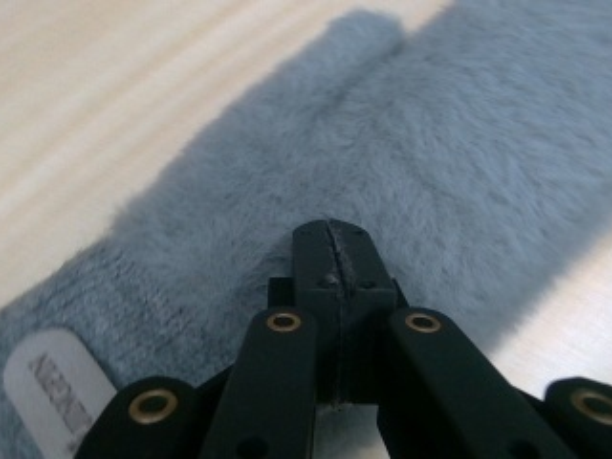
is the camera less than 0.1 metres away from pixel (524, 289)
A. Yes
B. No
B
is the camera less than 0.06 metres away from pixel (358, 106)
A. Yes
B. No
B
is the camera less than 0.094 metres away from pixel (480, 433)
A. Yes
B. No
A
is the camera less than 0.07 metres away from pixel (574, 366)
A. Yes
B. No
B
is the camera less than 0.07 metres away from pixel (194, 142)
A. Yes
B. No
B
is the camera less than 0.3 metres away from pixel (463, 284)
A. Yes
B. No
A
